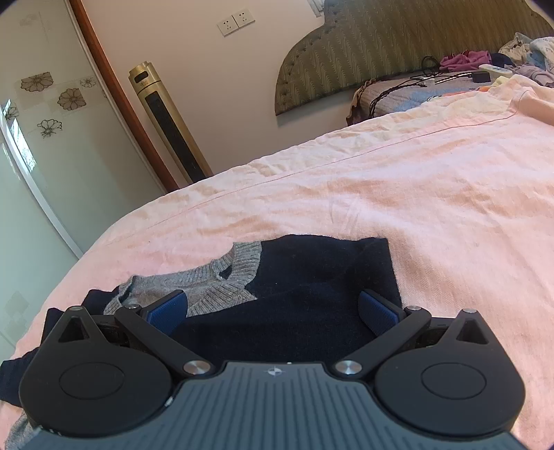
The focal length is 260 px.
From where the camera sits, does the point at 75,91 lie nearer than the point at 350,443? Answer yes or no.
no
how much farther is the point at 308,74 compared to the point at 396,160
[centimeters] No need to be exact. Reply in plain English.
The front-to-back separation from the point at 396,160 back to the point at 308,74 is 73 centimeters.
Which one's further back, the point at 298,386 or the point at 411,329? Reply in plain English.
Of the two, the point at 298,386 and the point at 411,329, the farther is the point at 411,329.
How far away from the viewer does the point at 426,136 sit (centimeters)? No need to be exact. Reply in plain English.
The distance from the camera to the point at 426,136 comes out to 27 centimeters.
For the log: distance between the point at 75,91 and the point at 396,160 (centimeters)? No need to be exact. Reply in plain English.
The segment joining the point at 75,91 and the point at 396,160 has a length of 142 centimeters.
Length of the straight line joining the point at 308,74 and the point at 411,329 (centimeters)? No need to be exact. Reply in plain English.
The segment joining the point at 308,74 and the point at 411,329 has a length of 118 centimeters.
